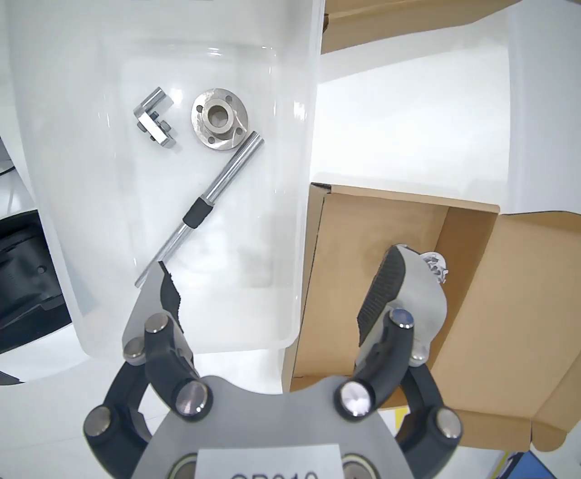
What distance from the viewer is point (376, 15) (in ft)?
0.64

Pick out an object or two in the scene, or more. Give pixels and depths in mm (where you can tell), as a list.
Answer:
- steel rod [212,193]: 247 mm
- round flange [219,118]: 228 mm
- small metal bracket [155,118]: 214 mm
- clear tray [296,255]

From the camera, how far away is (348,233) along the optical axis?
0.30 m

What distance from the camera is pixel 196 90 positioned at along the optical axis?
21.6 cm

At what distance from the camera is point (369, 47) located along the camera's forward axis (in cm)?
22.6

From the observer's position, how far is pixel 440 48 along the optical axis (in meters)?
0.24

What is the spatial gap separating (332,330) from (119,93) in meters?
0.41

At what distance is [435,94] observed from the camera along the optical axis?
9.94 inches

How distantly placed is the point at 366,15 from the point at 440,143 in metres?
0.18

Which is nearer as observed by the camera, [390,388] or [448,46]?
[390,388]

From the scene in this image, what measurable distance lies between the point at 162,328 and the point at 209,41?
0.26 metres

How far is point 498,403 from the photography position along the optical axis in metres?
0.30

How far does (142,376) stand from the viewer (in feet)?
0.26

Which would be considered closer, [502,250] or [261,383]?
[502,250]

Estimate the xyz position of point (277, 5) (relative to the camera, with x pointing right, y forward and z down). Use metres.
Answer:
(-0.003, 0.151, -0.178)

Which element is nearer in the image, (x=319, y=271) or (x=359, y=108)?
(x=359, y=108)

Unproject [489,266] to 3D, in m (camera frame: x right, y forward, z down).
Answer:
(0.257, 0.252, 0.034)

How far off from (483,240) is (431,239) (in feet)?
0.23
